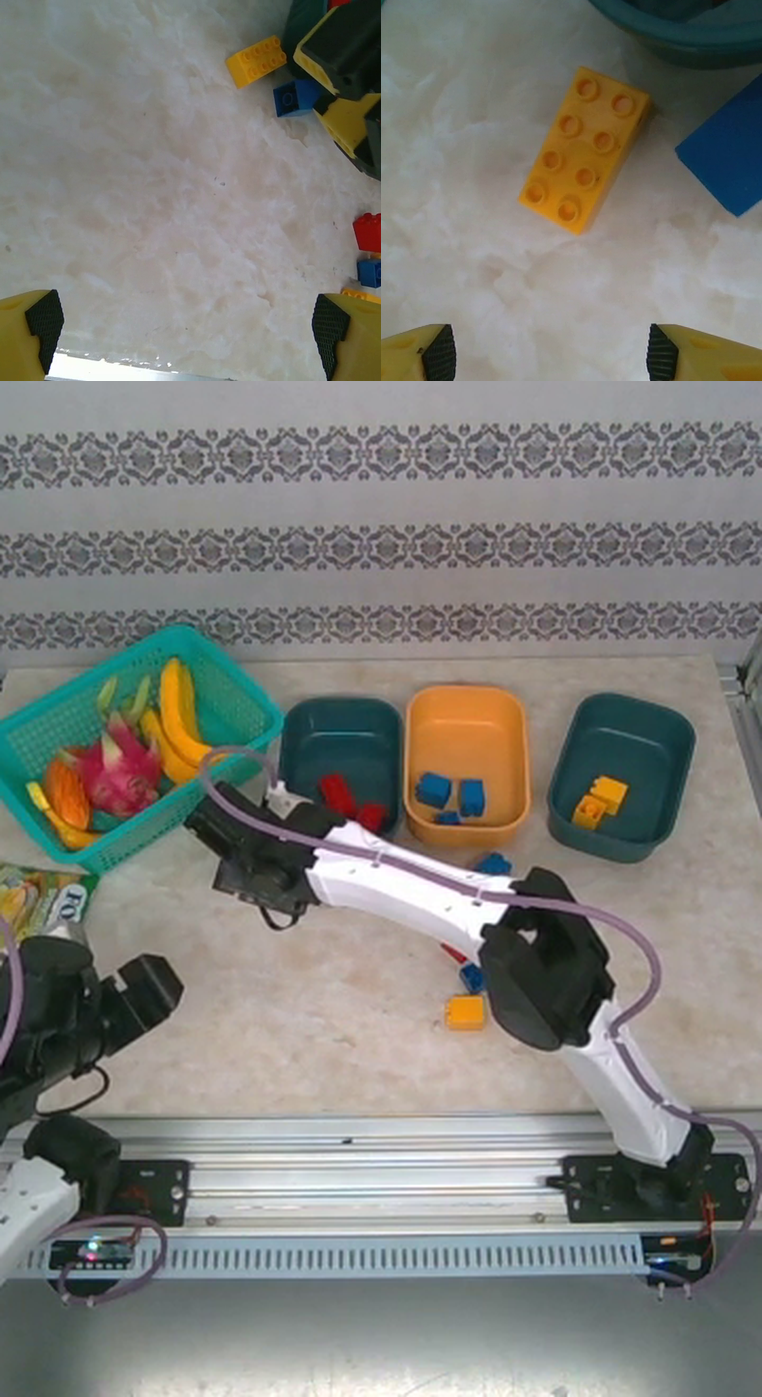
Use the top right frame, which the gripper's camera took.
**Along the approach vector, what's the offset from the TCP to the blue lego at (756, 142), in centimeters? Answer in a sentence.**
In the pointing direction, the distance still to close between the jaws and the blue lego at (756, 142) is 5.0 centimeters.

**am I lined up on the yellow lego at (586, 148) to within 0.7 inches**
No

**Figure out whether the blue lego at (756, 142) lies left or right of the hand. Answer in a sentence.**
Relative to the end effector, the blue lego at (756, 142) falls on the right.

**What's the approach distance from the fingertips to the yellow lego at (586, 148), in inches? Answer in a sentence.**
Along the tool axis, the yellow lego at (586, 148) sits beyond the tool tip by 3.2 inches.

